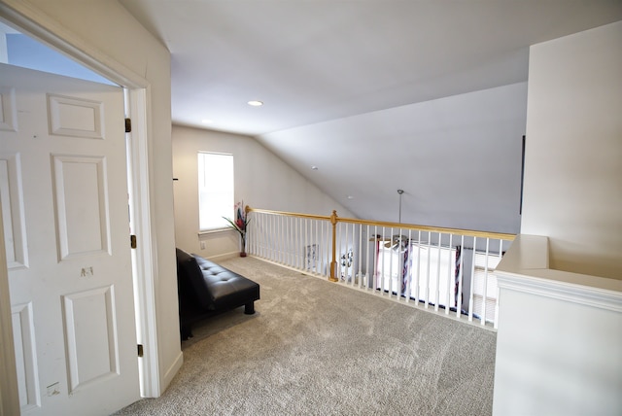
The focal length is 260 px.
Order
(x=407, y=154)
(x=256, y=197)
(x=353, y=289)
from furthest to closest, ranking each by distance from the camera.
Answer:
1. (x=256, y=197)
2. (x=407, y=154)
3. (x=353, y=289)

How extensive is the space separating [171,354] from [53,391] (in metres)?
0.63

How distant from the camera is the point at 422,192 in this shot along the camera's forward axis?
206 inches

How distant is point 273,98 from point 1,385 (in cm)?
297

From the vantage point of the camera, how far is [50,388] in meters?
1.39

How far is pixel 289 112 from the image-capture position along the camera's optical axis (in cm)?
366

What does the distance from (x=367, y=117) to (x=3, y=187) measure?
370 cm

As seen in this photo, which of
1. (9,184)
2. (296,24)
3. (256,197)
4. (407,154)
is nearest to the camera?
(9,184)

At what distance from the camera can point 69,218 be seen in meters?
1.41

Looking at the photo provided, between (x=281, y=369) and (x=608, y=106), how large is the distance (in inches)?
113

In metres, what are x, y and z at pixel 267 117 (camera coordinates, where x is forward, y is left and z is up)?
(3.90, 0.64, 1.35)

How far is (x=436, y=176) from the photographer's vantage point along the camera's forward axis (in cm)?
462

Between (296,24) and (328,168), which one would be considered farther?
(328,168)

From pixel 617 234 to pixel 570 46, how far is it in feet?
4.25

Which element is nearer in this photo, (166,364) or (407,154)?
(166,364)

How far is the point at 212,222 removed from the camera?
4816 mm

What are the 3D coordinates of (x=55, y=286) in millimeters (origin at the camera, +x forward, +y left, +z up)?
(1383, 1347, -413)

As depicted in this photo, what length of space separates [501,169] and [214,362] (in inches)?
174

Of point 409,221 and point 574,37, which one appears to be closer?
point 574,37

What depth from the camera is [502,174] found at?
3973 millimetres

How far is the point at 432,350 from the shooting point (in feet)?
7.30

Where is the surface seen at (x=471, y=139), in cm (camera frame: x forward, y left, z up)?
(357, -220, 94)

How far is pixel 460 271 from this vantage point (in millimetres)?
2381
